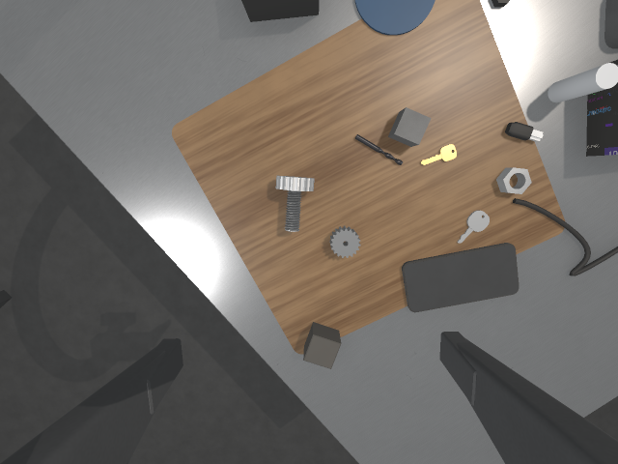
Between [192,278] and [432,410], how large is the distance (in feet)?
1.348

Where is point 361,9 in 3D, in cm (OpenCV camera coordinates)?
(6.4, -27.1, 40.2)

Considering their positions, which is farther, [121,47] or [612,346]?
[612,346]

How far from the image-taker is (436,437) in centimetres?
51.3

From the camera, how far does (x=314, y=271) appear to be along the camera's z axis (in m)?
0.466

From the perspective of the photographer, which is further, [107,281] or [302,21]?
[107,281]

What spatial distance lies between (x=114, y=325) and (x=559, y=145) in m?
1.516

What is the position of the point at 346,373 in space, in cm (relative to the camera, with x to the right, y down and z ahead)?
(5.6, 21.2, 49.5)

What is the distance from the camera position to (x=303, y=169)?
441mm

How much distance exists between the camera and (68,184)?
123.6 centimetres

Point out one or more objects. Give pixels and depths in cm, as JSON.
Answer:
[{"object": "key", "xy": [442, 155], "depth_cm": 43.2}, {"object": "gear", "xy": [345, 246], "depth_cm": 43.5}, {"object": "cube", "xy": [409, 127], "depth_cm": 39.7}, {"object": "block", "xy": [322, 345], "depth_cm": 44.2}, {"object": "bolt", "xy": [294, 197], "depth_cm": 41.7}, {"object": "phone", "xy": [461, 277], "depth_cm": 45.7}]

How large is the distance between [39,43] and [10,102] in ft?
3.560

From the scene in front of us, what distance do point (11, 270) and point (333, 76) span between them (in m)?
1.529

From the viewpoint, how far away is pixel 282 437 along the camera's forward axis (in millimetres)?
1421

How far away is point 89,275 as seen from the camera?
4.262ft

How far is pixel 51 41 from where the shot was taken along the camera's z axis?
0.417 m

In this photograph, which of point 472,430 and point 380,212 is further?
point 472,430

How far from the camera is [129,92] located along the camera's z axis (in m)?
0.427
